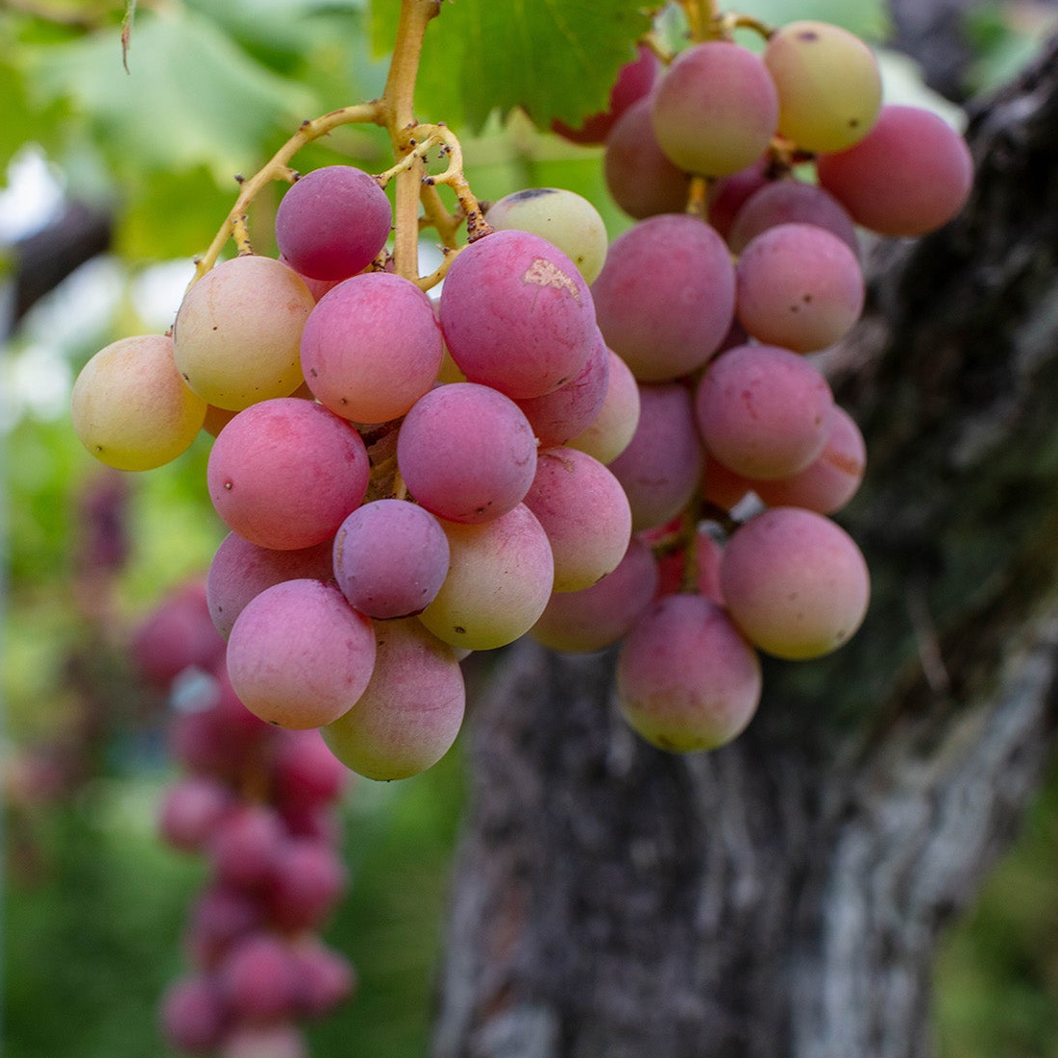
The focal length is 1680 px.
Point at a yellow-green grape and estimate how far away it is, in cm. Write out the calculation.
Pixel: (242, 332)
Endpoints: (214, 405), (270, 258)
Size in the image = sqrt((270 - 214)**2 + (405 - 258)**2) = 157 px
True size ~ 2.4 cm
Depth = focal length * true size / size in the image = 1680 * 2.4 / 157 = 25.7 cm
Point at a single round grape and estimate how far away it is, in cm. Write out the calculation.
Pixel: (517, 315)
Endpoints: (480, 239), (552, 391)
Size in the image = sqrt((552 - 480)**2 + (391 - 239)**2) = 168 px
True size ~ 2.4 cm
Depth = focal length * true size / size in the image = 1680 * 2.4 / 168 = 24.0 cm
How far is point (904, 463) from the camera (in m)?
0.448
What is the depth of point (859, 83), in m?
0.312
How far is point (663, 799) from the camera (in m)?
0.528
